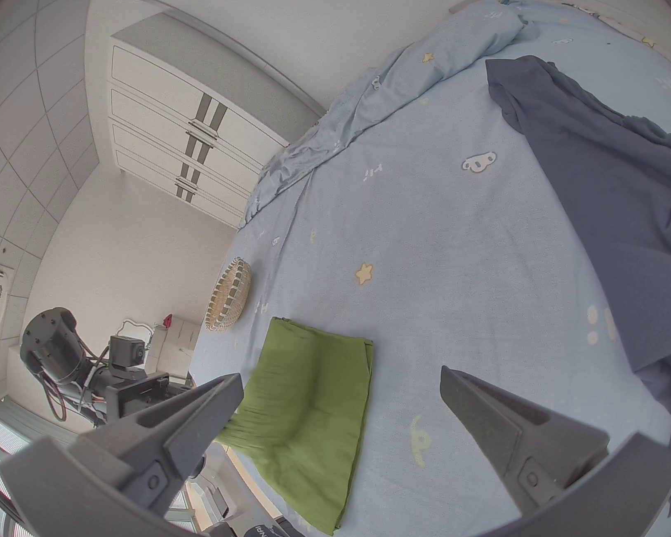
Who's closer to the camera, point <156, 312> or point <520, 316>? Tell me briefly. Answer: Point <520, 316>, by the look of it.
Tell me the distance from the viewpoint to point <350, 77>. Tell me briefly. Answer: 1188 mm or so.
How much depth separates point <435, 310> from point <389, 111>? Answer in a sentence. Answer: I'd say 267 mm.
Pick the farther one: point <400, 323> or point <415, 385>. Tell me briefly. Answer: Point <400, 323>.
